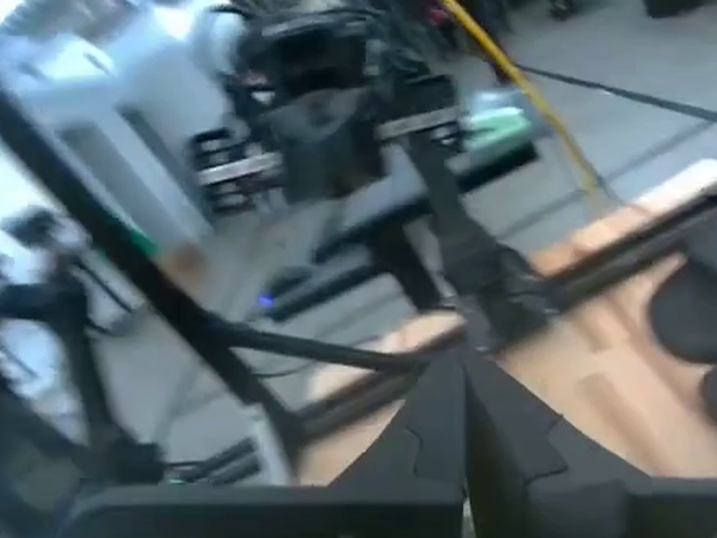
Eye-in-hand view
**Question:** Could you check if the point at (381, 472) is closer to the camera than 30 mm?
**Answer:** nope

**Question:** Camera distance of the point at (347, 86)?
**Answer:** The point at (347, 86) sits about 365 mm away.

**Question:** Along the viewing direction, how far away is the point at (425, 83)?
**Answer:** Somewhere near 358 mm.

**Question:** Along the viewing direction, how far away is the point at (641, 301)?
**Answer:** Its depth is about 626 mm.

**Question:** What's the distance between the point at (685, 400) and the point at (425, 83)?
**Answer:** About 398 mm, straight-line.

